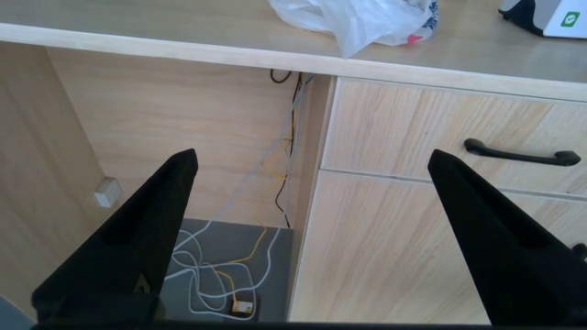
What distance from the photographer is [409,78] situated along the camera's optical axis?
0.289 meters

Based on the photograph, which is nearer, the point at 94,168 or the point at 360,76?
the point at 360,76

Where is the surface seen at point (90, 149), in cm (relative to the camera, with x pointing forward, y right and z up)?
(102.4, -68.4, 6.6)

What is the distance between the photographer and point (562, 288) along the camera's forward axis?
6.9 cm

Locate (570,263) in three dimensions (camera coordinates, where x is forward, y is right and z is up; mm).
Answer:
(75, 71, -24)

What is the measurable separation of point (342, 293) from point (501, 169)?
0.376 metres

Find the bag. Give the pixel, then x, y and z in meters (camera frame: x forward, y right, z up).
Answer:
(358,23), at (0.259, 0.058, 0.126)

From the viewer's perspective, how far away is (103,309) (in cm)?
6.2

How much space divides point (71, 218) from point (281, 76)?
0.841 meters

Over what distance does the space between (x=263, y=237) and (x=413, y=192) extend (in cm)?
86.5

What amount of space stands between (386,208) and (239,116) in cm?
59.0

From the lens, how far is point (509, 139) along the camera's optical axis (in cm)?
33.3

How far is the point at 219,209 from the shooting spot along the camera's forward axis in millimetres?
1199

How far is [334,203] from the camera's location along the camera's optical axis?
42.1cm

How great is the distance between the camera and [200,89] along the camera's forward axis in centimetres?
84.4

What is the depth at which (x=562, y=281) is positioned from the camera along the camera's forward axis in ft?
0.232

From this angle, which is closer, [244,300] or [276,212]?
[244,300]

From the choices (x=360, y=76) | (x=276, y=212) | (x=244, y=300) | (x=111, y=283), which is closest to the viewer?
(x=111, y=283)
